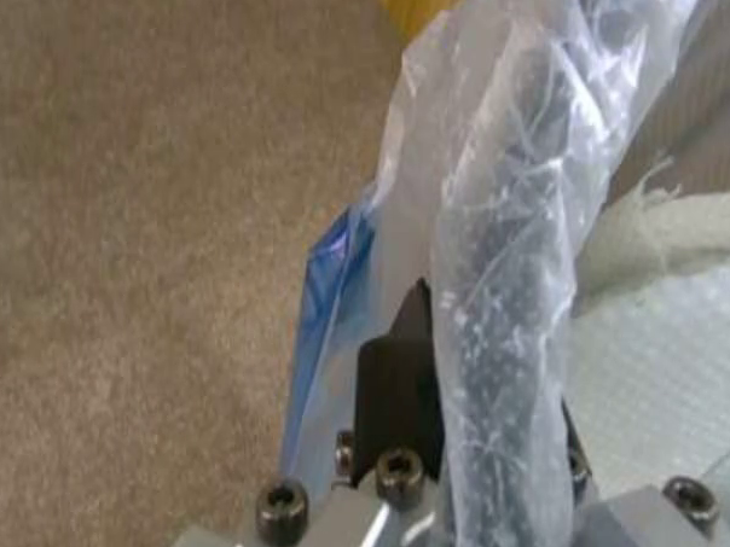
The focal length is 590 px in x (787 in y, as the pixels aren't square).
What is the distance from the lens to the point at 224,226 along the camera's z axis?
0.535m

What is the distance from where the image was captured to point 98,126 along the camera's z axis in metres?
0.563

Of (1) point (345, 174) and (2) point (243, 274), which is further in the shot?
(1) point (345, 174)

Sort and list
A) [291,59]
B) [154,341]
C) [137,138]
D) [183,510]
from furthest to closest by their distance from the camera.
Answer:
[291,59], [137,138], [154,341], [183,510]

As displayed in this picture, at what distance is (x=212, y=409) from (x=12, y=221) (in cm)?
21.2

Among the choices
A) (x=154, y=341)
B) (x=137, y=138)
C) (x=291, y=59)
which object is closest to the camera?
(x=154, y=341)

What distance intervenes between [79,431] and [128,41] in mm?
328

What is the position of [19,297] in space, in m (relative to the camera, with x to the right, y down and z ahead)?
(-0.272, 0.015, 0.470)

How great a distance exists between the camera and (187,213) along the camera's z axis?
0.536 meters

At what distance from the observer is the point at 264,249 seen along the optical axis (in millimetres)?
531

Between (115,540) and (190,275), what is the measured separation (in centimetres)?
17.4

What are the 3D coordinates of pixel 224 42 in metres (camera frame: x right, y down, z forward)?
(-0.149, -0.183, 0.644)

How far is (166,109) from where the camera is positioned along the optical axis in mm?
587

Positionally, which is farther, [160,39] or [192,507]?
[160,39]

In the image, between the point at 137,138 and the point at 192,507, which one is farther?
the point at 137,138

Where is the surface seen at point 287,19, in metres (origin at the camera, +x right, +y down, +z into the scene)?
(-0.087, -0.211, 0.677)

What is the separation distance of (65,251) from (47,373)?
0.285ft

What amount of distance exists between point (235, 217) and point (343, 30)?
238mm

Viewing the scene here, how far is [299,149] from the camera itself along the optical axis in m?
0.592

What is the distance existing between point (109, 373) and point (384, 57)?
0.390 m

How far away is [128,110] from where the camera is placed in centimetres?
57.9

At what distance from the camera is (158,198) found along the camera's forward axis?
1.762 ft

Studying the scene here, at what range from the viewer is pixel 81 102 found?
57.3cm
